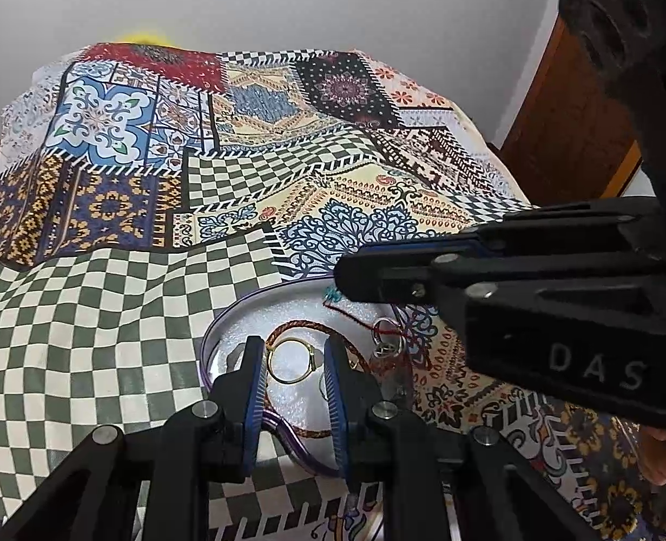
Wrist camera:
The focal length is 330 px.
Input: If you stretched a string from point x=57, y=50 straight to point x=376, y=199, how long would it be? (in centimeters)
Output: Roughly 125.4 cm.
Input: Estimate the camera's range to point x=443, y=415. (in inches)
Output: Roughly 6.1 in.
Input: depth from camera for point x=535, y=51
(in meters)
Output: Roughly 1.415 m.
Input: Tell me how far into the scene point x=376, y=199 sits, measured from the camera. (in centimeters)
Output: Roughly 27.1 cm.
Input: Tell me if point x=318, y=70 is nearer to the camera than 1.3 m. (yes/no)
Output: Yes.
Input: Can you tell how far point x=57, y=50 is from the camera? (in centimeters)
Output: Roughly 64.7 cm.
